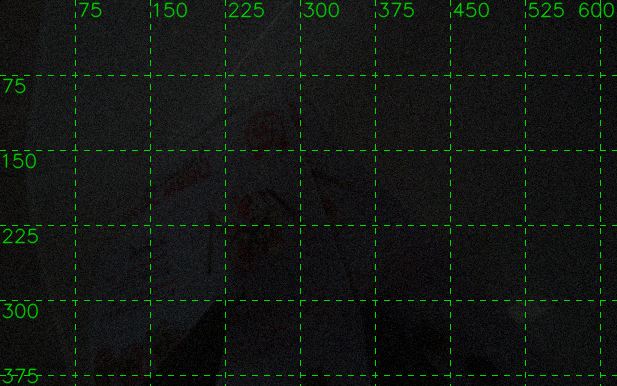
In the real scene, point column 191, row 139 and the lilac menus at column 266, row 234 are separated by 77 mm, point to point.
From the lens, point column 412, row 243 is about 87 mm away.
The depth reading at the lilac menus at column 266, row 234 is 99 mm.
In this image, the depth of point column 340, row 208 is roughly 100 mm.
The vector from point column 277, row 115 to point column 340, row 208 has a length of 52 mm.
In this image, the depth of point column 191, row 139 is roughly 133 mm.
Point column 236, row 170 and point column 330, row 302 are 71 mm apart.
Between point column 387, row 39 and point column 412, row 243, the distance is 76 mm.
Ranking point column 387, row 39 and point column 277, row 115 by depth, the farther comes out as point column 277, row 115.
